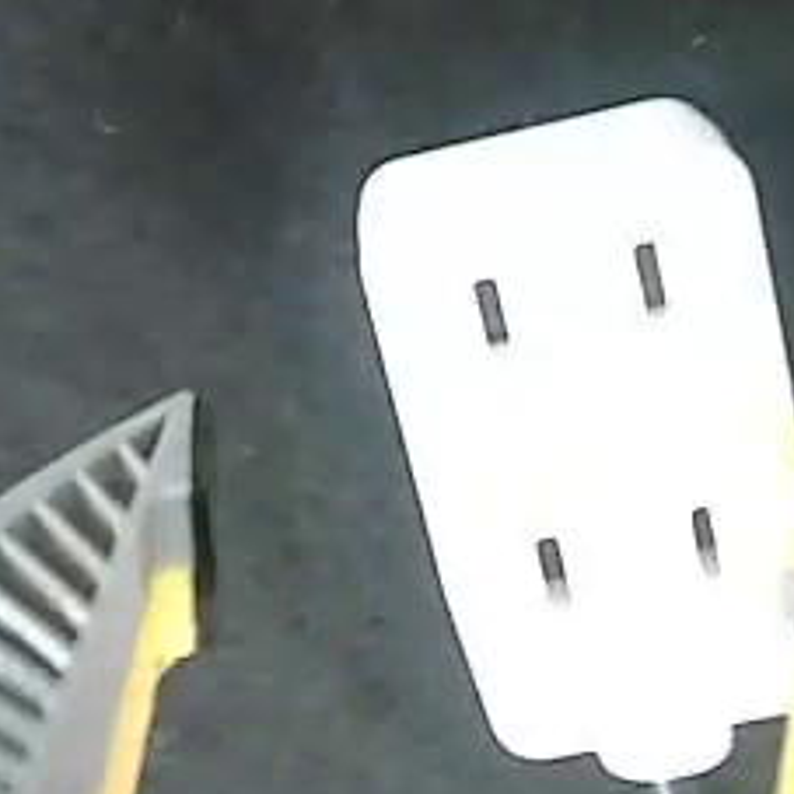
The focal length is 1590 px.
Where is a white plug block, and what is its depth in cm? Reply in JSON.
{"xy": [564, 274], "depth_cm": 13.4}
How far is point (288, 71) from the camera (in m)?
0.14
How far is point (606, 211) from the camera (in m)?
0.13
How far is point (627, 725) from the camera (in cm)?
14.5
